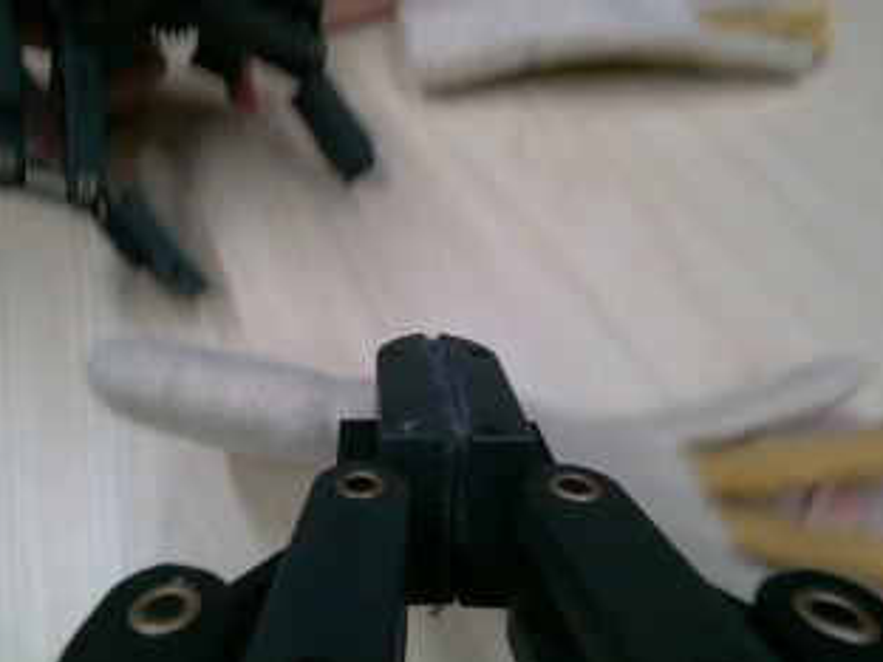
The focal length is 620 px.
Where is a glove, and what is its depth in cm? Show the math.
Pixel: (476, 41)
Opposite edges: (408, 45), (824, 45)
Apparent size = 824 - 408 = 416 px
Real size ≈ 19.5 cm
Depth = focal length * real size / apparent size = 620 * 19.5 / 416 = 29.1 cm
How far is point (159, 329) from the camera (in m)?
0.21
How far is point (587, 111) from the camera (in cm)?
27.1
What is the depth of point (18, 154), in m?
0.18
